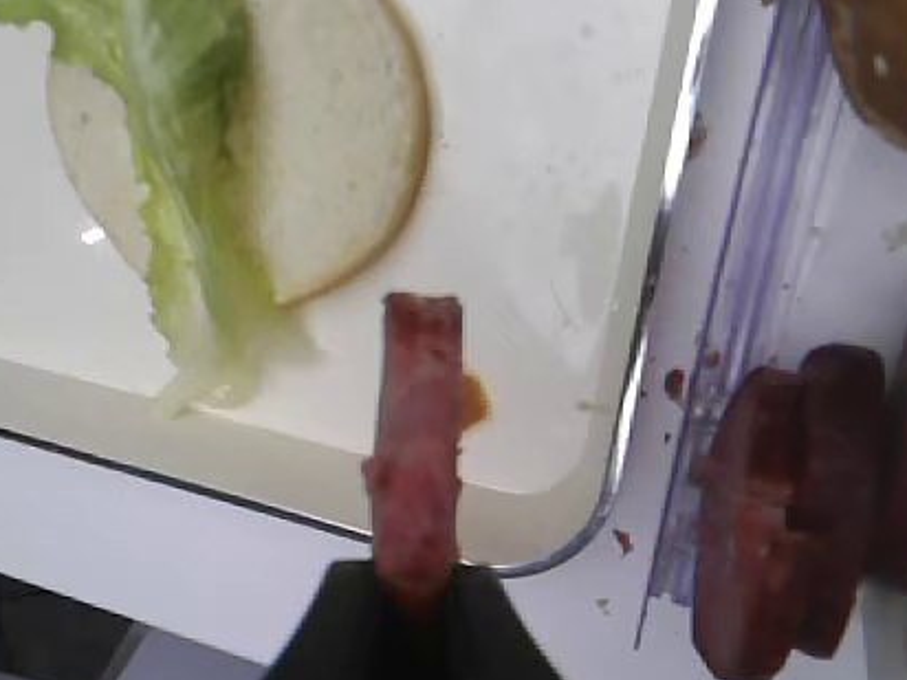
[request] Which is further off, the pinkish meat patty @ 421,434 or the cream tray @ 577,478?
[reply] cream tray
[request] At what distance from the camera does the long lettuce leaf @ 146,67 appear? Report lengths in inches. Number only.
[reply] 8.6
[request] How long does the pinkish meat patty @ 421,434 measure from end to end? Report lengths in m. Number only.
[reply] 0.036
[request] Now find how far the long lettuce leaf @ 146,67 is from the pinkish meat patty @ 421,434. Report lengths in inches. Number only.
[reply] 5.2
